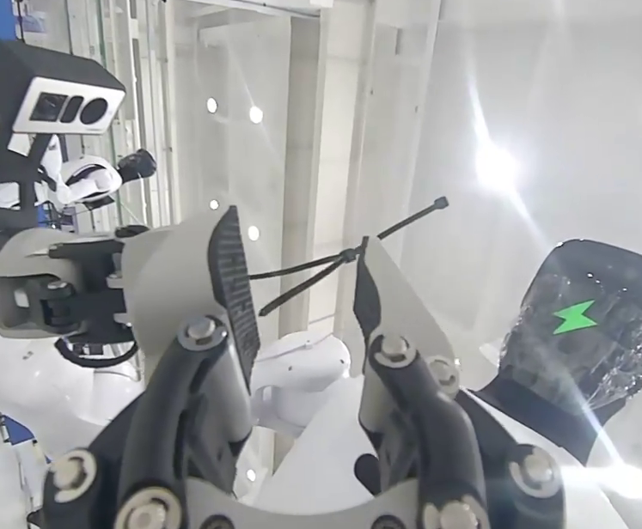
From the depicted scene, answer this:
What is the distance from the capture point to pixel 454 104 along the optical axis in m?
3.94

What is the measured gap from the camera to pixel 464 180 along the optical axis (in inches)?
156.20

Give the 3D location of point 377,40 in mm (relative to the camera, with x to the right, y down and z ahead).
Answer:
(602, -2368, 4240)

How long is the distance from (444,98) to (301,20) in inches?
66.45

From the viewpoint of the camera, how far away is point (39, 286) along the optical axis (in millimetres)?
197

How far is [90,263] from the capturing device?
197mm

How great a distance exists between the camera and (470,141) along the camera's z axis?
381.6cm

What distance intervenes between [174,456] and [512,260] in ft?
13.64

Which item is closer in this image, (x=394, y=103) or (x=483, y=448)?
(x=483, y=448)

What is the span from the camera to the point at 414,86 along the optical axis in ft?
13.79

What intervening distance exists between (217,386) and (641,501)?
428.6 cm

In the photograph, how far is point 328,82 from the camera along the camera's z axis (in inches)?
170.04

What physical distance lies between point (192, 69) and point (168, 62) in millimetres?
366

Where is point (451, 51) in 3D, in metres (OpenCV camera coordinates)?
(1.246, -2.030, 3.845)

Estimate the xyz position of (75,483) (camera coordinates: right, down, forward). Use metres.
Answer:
(-0.046, 0.041, 0.074)

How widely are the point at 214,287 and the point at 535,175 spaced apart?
3751 mm

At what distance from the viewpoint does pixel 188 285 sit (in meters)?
0.12

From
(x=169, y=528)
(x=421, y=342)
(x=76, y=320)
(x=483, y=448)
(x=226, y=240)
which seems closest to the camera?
(x=169, y=528)

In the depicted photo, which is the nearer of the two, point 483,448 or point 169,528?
point 169,528

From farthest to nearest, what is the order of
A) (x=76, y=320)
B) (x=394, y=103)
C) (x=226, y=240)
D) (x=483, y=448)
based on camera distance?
1. (x=394, y=103)
2. (x=76, y=320)
3. (x=226, y=240)
4. (x=483, y=448)

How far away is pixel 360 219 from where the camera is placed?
5217mm

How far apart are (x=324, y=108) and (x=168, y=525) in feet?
15.42

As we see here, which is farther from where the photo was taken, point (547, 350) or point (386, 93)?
point (386, 93)
